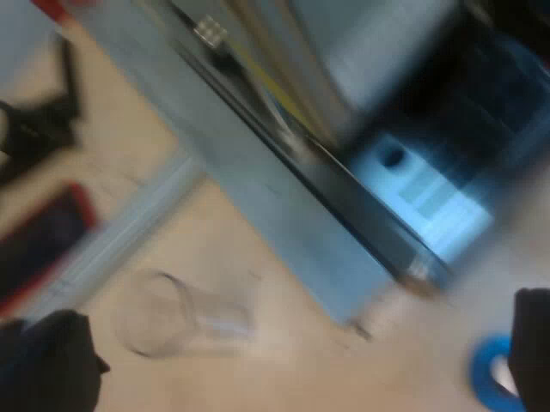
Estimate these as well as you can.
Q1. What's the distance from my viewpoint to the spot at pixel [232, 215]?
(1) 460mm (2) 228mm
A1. (1) 460mm

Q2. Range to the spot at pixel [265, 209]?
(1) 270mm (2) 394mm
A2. (2) 394mm

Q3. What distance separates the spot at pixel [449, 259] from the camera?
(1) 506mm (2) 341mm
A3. (2) 341mm

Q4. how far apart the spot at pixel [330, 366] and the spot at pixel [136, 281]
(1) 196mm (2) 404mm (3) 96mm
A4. (1) 196mm

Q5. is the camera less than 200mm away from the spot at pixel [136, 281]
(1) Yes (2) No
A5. (2) No

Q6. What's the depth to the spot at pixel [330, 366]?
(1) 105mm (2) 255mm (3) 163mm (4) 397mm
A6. (4) 397mm

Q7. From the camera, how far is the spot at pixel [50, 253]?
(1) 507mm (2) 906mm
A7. (1) 507mm

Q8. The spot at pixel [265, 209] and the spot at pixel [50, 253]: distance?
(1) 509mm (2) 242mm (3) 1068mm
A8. (2) 242mm

